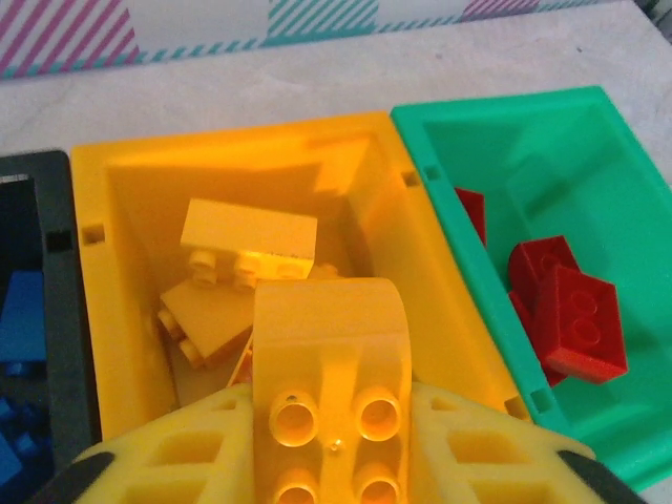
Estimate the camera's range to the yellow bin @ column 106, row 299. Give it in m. 0.119 m
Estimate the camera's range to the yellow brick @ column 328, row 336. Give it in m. 0.081 m
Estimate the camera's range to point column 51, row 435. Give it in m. 0.105 m
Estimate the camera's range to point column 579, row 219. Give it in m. 0.225 m
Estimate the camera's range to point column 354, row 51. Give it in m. 0.295 m
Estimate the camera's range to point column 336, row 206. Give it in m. 0.209 m
